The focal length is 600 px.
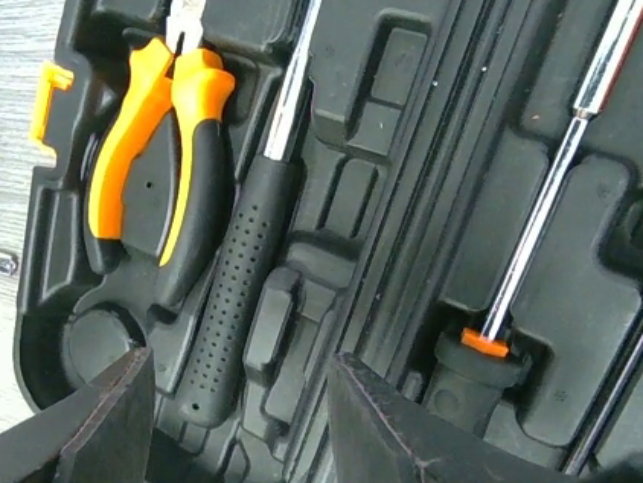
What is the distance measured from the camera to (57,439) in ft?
0.272

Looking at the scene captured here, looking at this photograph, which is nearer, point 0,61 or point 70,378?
point 70,378

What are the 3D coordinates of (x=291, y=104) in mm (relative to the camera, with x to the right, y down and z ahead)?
(-10, -46, 205)

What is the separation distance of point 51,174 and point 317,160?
10.6 centimetres

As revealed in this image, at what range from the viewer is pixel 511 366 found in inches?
6.95

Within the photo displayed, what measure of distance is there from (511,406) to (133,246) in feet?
0.487

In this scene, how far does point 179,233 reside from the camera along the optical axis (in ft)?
0.701

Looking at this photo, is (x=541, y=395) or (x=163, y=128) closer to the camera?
(x=541, y=395)

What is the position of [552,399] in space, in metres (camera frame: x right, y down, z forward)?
(0.065, 0.045, 0.174)

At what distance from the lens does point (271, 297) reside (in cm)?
20.3

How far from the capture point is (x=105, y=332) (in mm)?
240

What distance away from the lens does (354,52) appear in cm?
19.0

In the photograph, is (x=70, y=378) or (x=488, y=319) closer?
(x=488, y=319)

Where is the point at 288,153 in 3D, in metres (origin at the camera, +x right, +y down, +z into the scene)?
(-0.012, -0.030, 0.208)

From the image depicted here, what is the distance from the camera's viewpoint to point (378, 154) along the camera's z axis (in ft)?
0.638

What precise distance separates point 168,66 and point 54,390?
14.7cm

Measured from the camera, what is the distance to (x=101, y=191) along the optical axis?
226 mm

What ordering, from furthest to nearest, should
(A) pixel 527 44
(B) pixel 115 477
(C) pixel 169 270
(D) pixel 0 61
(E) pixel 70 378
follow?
1. (D) pixel 0 61
2. (E) pixel 70 378
3. (C) pixel 169 270
4. (A) pixel 527 44
5. (B) pixel 115 477

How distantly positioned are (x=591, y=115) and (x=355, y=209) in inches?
3.00

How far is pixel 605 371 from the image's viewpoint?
0.169 metres

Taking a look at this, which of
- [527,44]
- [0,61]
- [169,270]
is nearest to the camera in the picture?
[527,44]

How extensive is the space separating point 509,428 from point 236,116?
141 millimetres

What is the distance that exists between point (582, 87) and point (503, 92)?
20 mm
